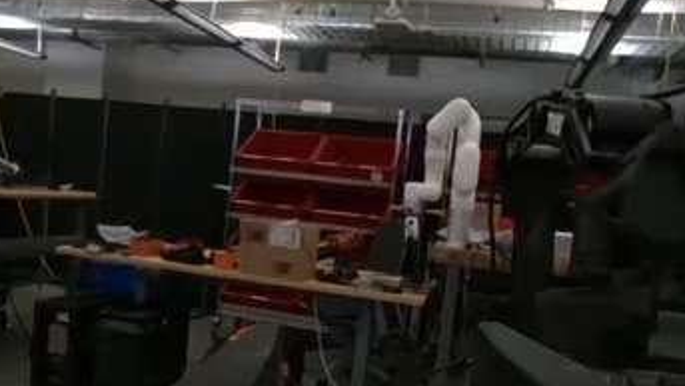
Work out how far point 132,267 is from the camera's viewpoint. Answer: Around 120.9in
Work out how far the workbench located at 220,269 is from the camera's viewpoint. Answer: Around 118.3in
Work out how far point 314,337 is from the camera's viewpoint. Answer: Around 133.7in
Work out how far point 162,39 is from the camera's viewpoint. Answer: Around 206.5in
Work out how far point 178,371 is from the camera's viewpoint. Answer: Around 124.8in
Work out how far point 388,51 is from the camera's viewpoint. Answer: Around 202.8in
